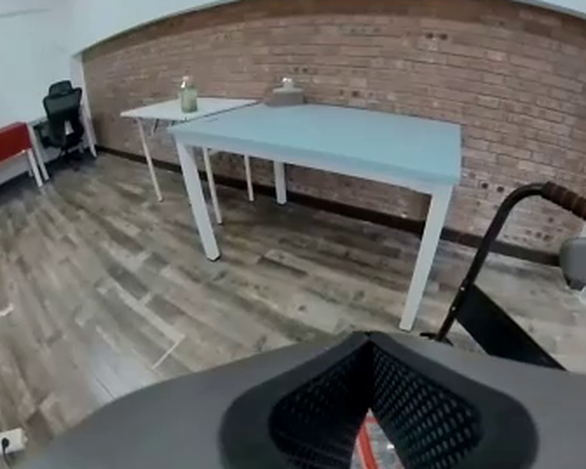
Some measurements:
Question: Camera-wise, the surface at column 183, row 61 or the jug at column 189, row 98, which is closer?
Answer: I'd say the jug at column 189, row 98.

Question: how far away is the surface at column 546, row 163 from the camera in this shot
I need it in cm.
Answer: It's roughly 88.9 cm from the lens.

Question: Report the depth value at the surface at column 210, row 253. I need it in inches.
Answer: Roughly 58.1 in from the viewpoint.

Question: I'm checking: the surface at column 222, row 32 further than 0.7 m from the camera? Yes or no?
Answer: Yes

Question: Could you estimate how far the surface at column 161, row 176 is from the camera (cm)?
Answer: Close to 246.7 cm.

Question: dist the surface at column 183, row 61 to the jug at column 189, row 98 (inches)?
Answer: It's about 33.9 in.

